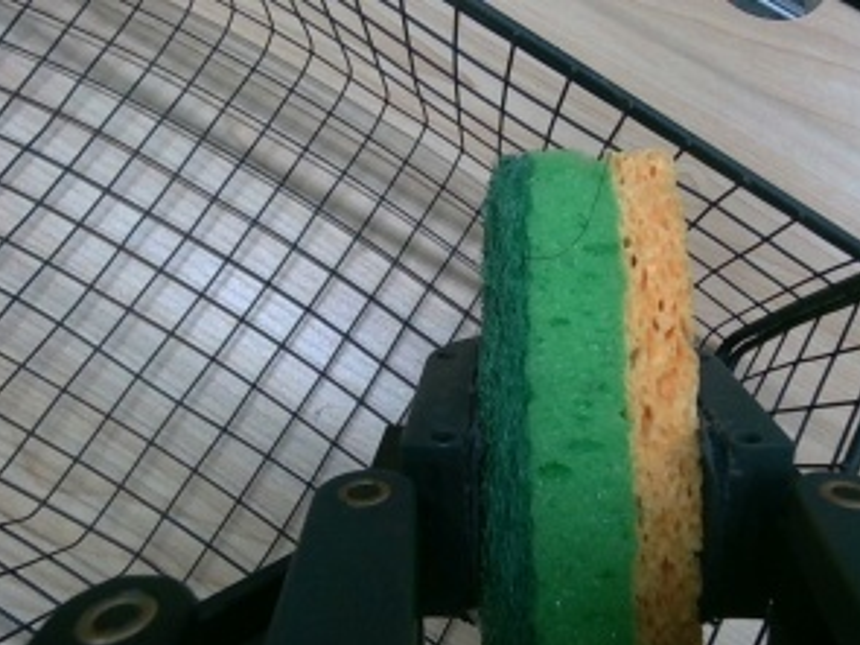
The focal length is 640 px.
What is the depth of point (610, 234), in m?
0.076
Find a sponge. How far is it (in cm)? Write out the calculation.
Position in the image: (587, 360)
Edges: (482, 426), (695, 423)
Size in pixels = sqrt((695 - 482)^2 + (426 - 423)^2) = 213 px
Real size ≈ 2.5 cm
Depth = focal length * real size / size in pixels = 640 * 2.5 / 213 = 7.5 cm
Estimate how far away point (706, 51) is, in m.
0.213
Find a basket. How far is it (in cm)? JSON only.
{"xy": [193, 170], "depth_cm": 18.1}
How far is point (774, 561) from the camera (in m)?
0.075
